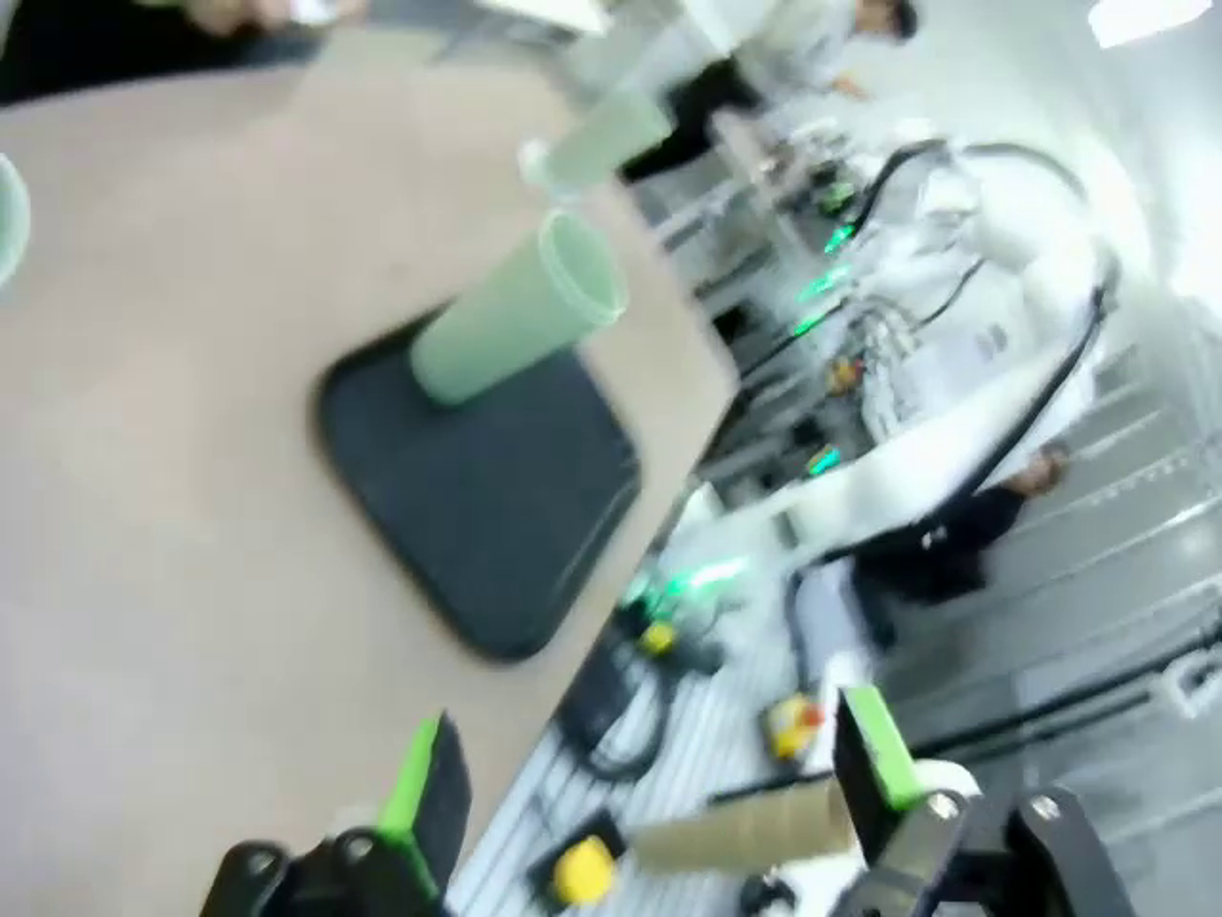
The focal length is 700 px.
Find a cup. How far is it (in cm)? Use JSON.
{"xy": [558, 287], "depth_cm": 44.2}
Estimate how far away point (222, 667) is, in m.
0.330
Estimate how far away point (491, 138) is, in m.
0.772
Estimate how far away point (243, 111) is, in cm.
47.3
